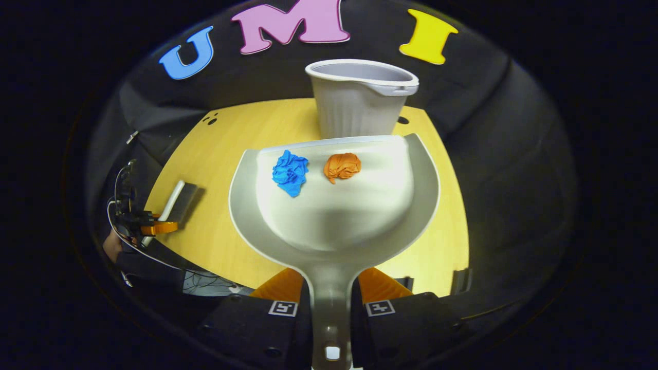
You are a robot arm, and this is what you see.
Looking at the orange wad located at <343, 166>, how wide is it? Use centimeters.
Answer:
Approximately 3.8 cm.
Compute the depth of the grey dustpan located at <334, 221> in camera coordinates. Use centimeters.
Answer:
Its depth is about 14.9 cm.
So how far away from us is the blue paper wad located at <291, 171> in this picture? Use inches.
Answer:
Around 6.4 in.
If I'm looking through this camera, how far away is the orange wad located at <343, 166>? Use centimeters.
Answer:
The camera is 15.4 cm from the orange wad located at <343, 166>.
